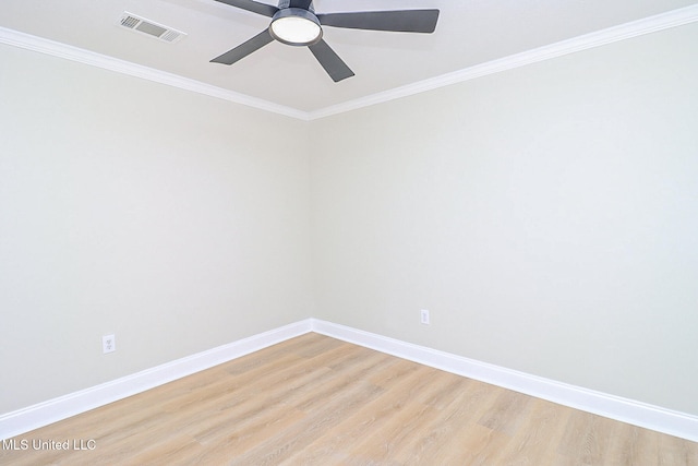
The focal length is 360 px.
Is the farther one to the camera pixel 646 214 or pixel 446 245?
pixel 446 245

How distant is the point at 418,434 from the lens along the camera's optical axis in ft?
7.20

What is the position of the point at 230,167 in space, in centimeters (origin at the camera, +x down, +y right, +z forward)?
(-61, -110, 332)

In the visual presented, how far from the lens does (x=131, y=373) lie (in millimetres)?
2697

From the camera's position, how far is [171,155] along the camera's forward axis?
292 cm

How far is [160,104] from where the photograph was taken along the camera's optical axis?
2.85 metres

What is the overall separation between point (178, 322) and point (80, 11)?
2207 millimetres

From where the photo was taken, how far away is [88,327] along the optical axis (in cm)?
250

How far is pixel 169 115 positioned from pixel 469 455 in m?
3.20

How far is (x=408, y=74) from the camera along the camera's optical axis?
9.53 feet

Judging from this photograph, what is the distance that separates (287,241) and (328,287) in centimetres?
68

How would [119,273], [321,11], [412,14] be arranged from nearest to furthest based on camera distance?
[412,14] < [321,11] < [119,273]

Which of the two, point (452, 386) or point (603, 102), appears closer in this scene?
point (603, 102)

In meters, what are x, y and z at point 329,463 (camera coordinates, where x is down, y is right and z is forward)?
(1.26, -0.10, 1.95)

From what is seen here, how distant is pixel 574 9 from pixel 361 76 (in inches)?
58.8

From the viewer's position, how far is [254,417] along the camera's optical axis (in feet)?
7.84

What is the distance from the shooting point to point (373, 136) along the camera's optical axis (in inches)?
137

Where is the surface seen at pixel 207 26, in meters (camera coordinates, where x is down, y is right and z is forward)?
(-1.23, -0.84, 2.13)

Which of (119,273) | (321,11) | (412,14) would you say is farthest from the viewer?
(119,273)

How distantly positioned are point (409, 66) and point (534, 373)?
97.7 inches

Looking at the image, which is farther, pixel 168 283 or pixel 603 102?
pixel 168 283

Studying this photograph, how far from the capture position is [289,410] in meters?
2.46

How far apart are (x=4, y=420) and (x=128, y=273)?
107cm
